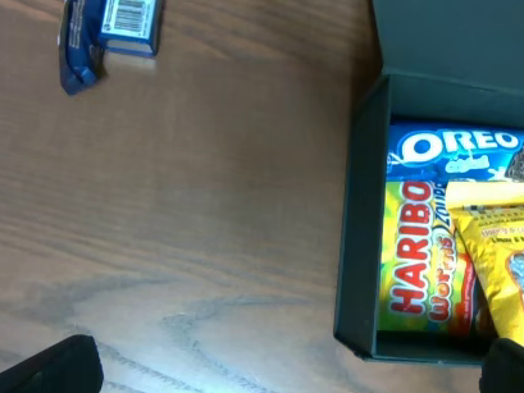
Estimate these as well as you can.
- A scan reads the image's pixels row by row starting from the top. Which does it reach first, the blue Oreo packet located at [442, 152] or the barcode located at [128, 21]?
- the barcode
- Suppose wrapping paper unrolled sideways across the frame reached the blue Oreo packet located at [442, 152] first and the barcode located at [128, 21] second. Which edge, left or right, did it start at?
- right
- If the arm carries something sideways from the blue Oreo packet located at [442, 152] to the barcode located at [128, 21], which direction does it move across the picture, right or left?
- left
